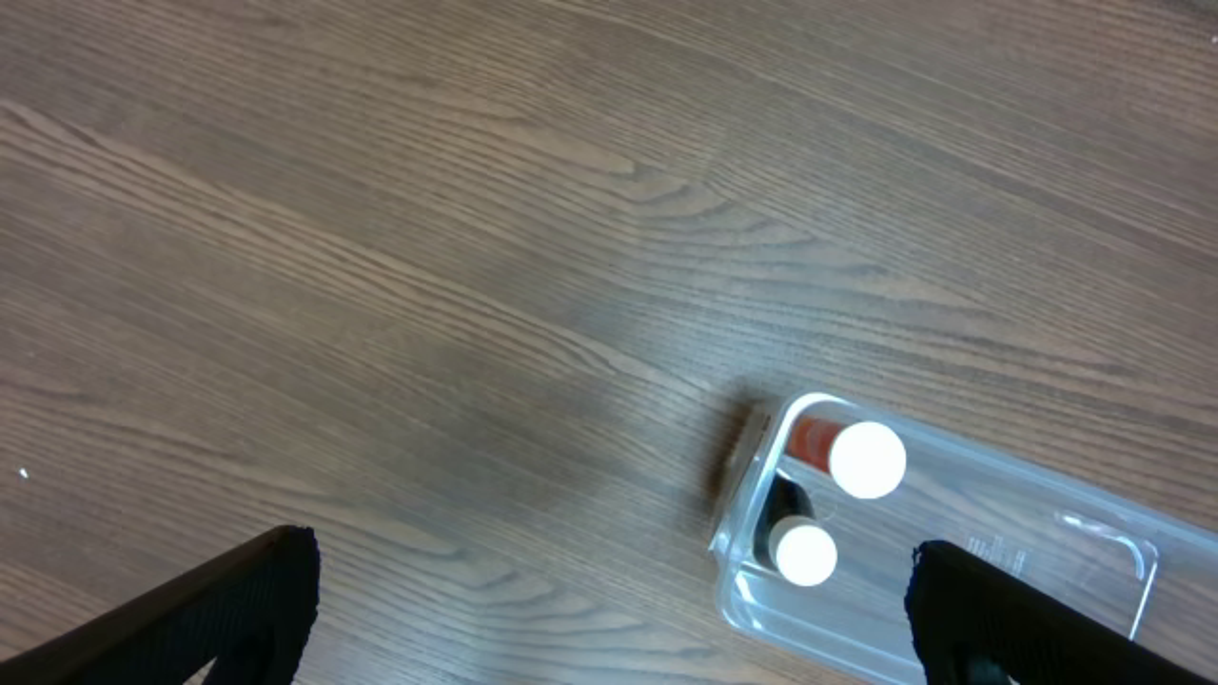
In photo terms, if a rope tied to the white cap seen at (868, 448) is pulled rightwards, does the white cap seen at (868, 448) move toward the centre or away from the centre?
a. toward the centre
b. away from the centre
=> b
Is the white cap seen at (868, 448) closer to the image's left edge than to its right edge?
a. yes
b. no
=> b
